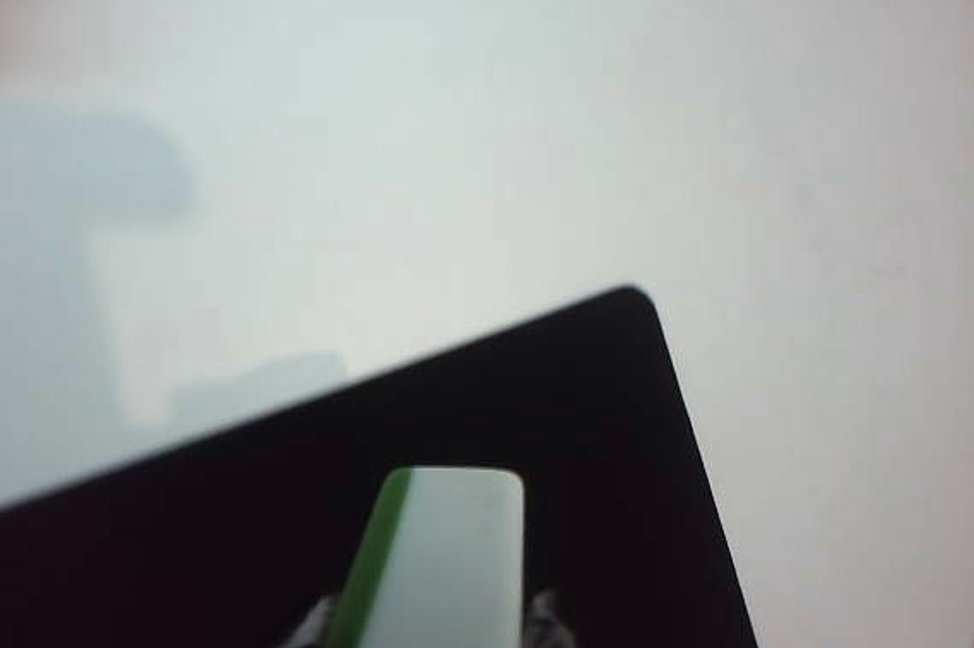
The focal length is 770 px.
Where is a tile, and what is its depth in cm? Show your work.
Location: (444, 580)
Edges: (336, 598), (522, 600)
Size in pixels = √((522 − 336)² + (600 − 598)²) = 186 px
True size ≈ 2.2 cm
Depth = focal length × true size / size in pixels = 770 × 2.2 / 186 = 9.1 cm
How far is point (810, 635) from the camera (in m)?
0.348
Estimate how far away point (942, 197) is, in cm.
53.2
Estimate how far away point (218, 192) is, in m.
0.205
